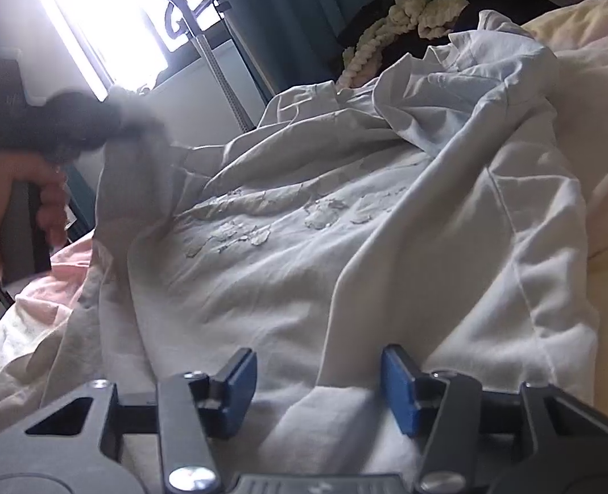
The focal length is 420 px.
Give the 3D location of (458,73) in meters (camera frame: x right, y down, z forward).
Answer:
(0.107, -0.122, 0.266)

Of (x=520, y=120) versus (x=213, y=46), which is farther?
(x=213, y=46)

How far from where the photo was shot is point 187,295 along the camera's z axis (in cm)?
23.8

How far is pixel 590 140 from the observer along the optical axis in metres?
0.197

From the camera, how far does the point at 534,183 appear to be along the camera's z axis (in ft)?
0.475

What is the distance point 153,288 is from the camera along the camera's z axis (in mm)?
255

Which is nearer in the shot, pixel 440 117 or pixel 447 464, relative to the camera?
pixel 447 464

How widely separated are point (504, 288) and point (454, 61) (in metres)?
0.279

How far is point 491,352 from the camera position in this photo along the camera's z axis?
114 mm

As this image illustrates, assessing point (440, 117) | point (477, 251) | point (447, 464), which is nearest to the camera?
point (447, 464)

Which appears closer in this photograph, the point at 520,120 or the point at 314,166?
the point at 520,120

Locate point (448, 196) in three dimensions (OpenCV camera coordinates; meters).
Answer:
(0.061, -0.022, 0.173)

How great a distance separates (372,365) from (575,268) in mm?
73

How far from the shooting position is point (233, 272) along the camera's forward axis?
236mm

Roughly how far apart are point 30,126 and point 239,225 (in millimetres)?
172

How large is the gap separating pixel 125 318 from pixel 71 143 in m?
0.138

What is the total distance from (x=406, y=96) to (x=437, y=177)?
16.5 cm

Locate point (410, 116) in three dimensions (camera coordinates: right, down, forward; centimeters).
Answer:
(7.8, -9.7, 29.9)

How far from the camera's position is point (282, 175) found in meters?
0.361

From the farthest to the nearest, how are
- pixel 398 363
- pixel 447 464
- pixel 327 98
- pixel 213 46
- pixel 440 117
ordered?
pixel 213 46, pixel 327 98, pixel 440 117, pixel 398 363, pixel 447 464

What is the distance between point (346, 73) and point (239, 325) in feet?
3.638

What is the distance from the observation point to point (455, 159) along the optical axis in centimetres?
18.0

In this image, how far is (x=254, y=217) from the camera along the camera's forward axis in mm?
304
